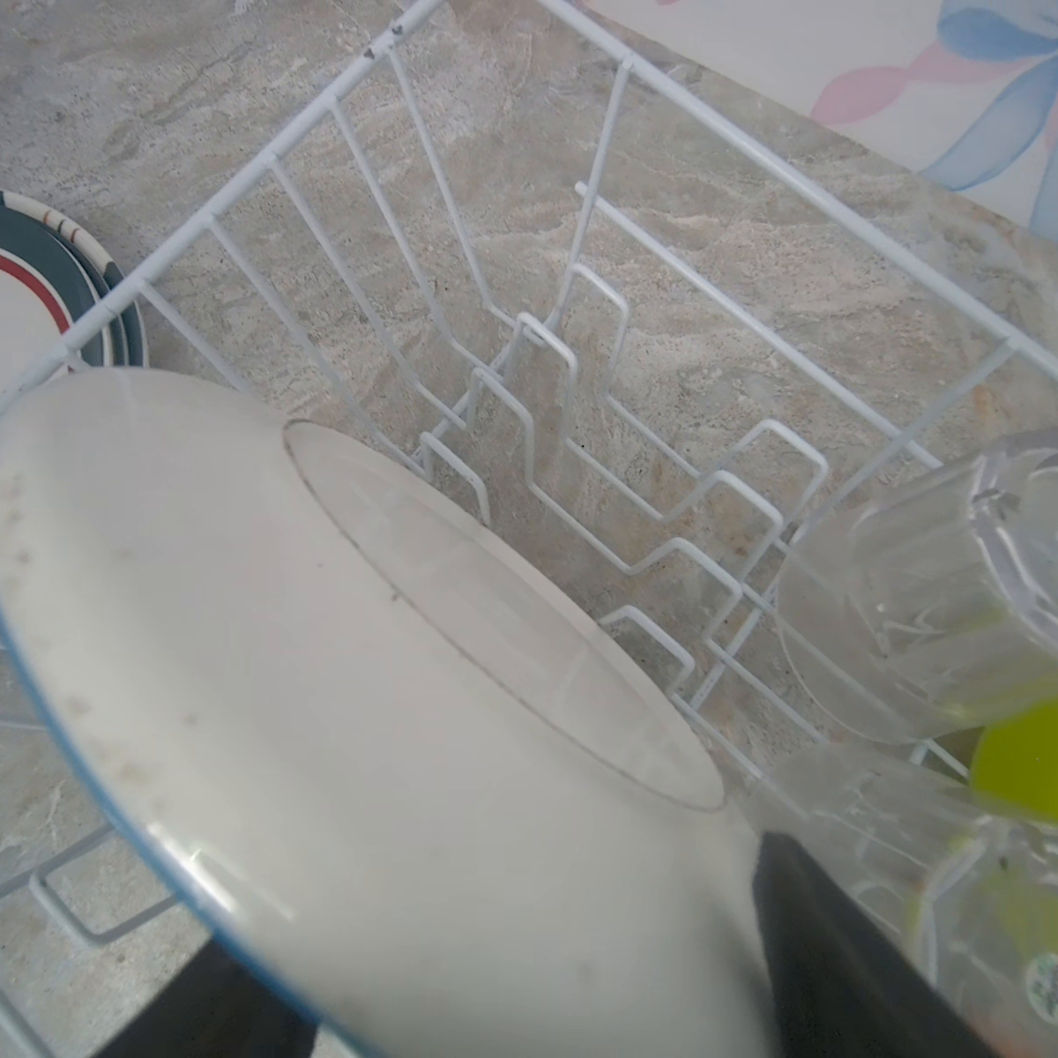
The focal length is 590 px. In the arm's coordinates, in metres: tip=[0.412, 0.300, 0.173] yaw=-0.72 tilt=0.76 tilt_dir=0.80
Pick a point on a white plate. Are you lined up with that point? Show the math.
White plate: at (405, 828)
Spot straight below the gripper: (537, 869)
Error right in the picture ≈ -0.015 m
Error up in the picture ≈ 0.011 m
Picture right, in the arm's axes = (cos(yaw), sin(yaw)) = (cos(-0.72), sin(-0.72)) = (0.752, -0.659)
Picture up, in the arm's axes = (-sin(yaw), cos(yaw)) = (0.659, 0.752)
Move = error right · picture right + error up · picture up = -0.015 · (0.752, -0.659) + 0.011 · (0.659, 0.752) = (-0.004, 0.018) m
Target = tip + move = (0.412, 0.300) + (-0.004, 0.018) = (0.408, 0.318) m
Distance to move = √((-0.004)² + 0.018²) = 0.018 m
Lined up (within 0.02 m)? 0.018 < 0.02, so yes
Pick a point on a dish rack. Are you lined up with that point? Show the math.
Dish rack: at (533, 380)
Spot straight below the gripper: (537, 869)
Error right in the picture ≈ 0.005 m
Error up in the picture ≈ 0.168 m
Picture right, in the arm's axes = (cos(yaw), sin(yaw)) = (cos(-0.72), sin(-0.72)) = (0.752, -0.659)
Picture up, in the arm's axes = (-sin(yaw), cos(yaw)) = (0.659, 0.752)
Move = error right · picture right + error up · picture up = 0.005 · (0.752, -0.659) + 0.168 · (0.659, 0.752) = (0.114, 0.123) m
Target = tip + move = (0.412, 0.300) + (0.114, 0.123) = (0.526, 0.423) m
Distance to move = √(0.114² + 0.123²) = 0.168 m
Lined up (within 0.02 m)? 0.168 ≥ 0.02, so no
